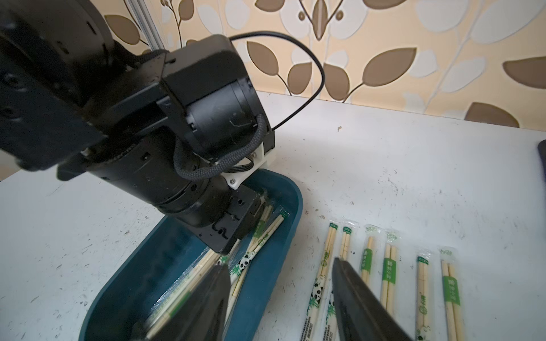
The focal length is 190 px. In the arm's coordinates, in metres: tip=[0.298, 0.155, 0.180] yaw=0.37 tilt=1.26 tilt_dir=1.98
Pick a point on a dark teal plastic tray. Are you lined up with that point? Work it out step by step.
Dark teal plastic tray: pixel (169, 249)
Where the gripper would land, going straight down: (293, 331)
Error right in the picture ≈ -0.167 m
Error up in the picture ≈ 0.081 m
Picture right, in the arm's axes = (cos(yaw), sin(yaw)) = (cos(0.37), sin(0.37)) = (0.932, 0.362)
Picture up, in the arm's axes = (-sin(yaw), cos(yaw)) = (-0.362, 0.932)
Move = error right × picture right + error up × picture up = -0.167 × (0.932, 0.362) + 0.081 × (-0.362, 0.932) = (-0.185, 0.015) m
Target = tip + move = (0.298, 0.155) + (-0.185, 0.015) = (0.113, 0.170) m
Distance to move = √((-0.185)² + 0.015²) = 0.186 m
Lined up (within 0.02 m)? 0.186 ≥ 0.02, so no
